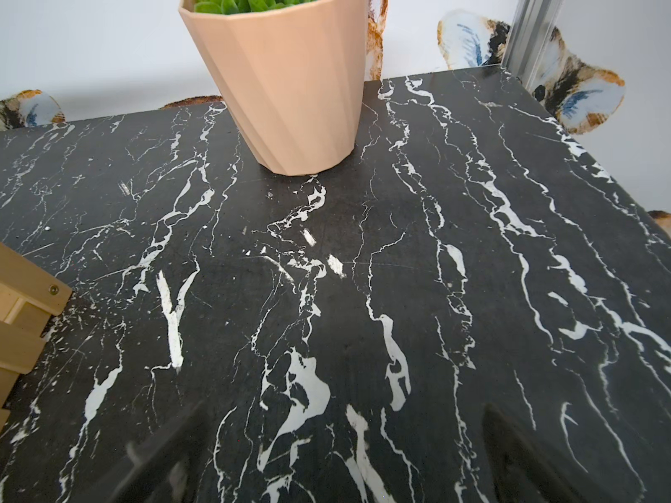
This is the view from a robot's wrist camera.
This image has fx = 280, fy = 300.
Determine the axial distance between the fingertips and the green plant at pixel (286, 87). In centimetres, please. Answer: 16.2
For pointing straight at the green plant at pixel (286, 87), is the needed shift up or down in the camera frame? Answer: up
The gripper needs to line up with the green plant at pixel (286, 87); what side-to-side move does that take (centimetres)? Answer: left 4.4
